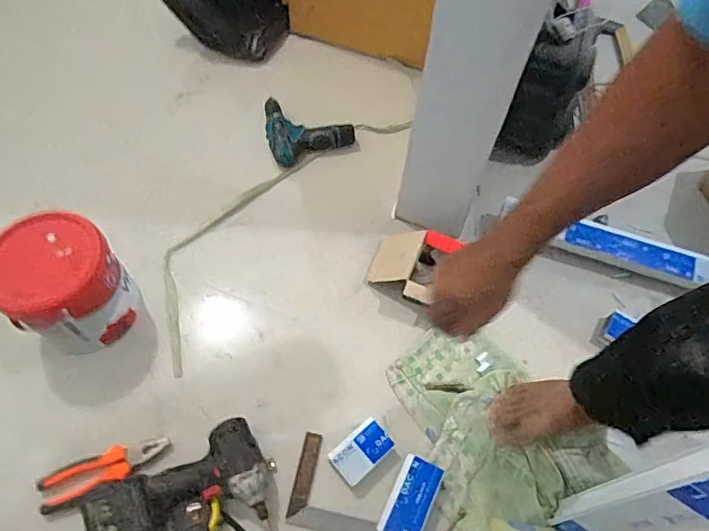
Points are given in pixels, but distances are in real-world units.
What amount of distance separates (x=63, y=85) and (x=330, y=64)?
2.407 ft

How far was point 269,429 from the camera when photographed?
2.740ft

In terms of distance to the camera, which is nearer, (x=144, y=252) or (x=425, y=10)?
(x=144, y=252)

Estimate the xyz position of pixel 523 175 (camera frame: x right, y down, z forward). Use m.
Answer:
(0.381, -0.203, 1.116)

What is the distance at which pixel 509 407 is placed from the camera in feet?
2.71

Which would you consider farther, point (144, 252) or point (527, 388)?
point (144, 252)

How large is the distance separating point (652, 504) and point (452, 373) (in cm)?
37.6

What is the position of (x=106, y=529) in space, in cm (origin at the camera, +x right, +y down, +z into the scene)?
(-33.7, 35.9, 68.8)

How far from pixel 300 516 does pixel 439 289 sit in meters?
0.46

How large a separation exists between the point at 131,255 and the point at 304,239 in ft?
1.11

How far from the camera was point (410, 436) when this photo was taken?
83.5cm

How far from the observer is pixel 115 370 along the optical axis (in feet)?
2.85

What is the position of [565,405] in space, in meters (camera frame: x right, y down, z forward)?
(0.336, 0.222, 0.799)

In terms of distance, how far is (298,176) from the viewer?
110.5cm

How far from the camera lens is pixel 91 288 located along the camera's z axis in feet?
2.53

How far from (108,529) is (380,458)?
39.3 cm

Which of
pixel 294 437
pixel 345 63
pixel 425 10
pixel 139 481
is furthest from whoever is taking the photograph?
pixel 345 63

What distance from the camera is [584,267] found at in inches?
39.60

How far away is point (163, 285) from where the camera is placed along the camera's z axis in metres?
0.96

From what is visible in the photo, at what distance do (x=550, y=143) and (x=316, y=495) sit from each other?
2.744 feet

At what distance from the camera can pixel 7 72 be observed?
1.32 m

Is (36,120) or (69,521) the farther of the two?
(36,120)

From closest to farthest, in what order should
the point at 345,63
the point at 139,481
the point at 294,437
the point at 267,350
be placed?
the point at 139,481 → the point at 294,437 → the point at 267,350 → the point at 345,63
